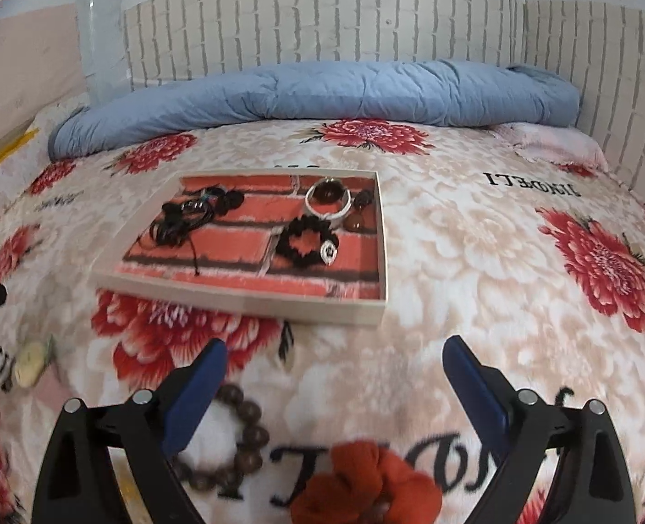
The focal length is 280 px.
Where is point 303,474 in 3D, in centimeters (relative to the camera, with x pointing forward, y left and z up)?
(15.0, 1.4, -14.2)

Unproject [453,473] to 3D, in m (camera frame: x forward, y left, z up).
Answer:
(0.135, -0.086, -0.144)

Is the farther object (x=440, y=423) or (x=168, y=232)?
(x=168, y=232)

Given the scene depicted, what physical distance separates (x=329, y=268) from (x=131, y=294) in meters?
0.22

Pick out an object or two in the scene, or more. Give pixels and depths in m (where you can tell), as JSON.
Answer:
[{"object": "white bangle", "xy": [328, 201]}, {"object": "rolled blue quilt", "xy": [314, 90], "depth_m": 0.666}, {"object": "white brick-pattern wall", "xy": [333, 17], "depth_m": 0.798}, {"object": "floral fleece blanket", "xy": [470, 241], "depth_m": 0.308}, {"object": "jewelry tray", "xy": [245, 299], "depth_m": 0.229}, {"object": "rust scrunchie", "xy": [365, 493], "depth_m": 0.105}]

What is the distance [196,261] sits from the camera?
30.2cm

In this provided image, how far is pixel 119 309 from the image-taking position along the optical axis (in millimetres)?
252

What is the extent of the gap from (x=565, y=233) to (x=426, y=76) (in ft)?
1.97

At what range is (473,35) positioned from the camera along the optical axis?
0.78 m

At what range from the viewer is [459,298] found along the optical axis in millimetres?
249

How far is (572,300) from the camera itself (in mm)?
231

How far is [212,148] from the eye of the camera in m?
0.58

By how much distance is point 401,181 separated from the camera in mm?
403

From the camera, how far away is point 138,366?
0.671ft

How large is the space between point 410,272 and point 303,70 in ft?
2.46

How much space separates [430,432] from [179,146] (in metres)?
0.77

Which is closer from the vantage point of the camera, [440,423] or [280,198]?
[440,423]

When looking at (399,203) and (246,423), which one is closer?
(246,423)
